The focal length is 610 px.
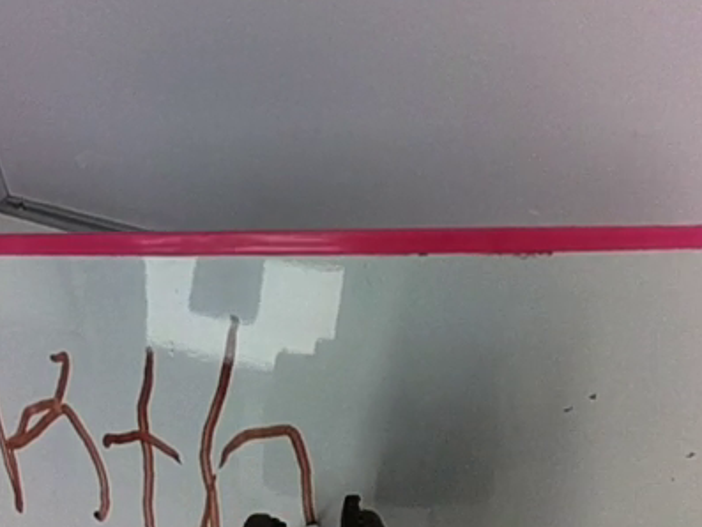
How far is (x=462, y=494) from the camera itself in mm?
138

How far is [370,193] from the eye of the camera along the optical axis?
19.66 inches

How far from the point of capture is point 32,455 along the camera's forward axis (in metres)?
0.146

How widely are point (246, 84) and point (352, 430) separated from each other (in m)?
0.393

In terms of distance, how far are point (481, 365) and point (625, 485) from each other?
50 mm

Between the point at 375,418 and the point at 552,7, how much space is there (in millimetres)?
318

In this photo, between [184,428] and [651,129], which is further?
[651,129]

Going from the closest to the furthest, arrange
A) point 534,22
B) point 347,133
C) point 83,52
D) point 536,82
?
point 534,22 < point 536,82 < point 347,133 < point 83,52

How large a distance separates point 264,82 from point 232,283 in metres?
0.364

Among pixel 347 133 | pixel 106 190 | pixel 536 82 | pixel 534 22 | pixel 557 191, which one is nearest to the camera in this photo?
pixel 534 22

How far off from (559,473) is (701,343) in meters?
0.047

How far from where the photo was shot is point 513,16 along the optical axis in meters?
0.368

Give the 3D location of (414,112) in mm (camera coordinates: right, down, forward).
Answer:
(48, -111, 439)

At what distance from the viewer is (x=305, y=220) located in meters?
0.543

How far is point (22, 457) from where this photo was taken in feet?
0.480

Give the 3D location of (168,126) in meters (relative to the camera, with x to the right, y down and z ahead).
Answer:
(-0.167, -0.125, 0.532)

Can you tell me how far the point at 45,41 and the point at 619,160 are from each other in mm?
528

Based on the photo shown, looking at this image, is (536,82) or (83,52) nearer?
(536,82)

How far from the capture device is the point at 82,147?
0.595m

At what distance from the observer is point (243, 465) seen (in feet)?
0.464

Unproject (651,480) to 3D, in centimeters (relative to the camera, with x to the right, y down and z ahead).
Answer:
(7.6, 5.5, 13.5)

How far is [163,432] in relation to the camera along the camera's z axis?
14.2cm

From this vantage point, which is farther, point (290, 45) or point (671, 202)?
point (290, 45)
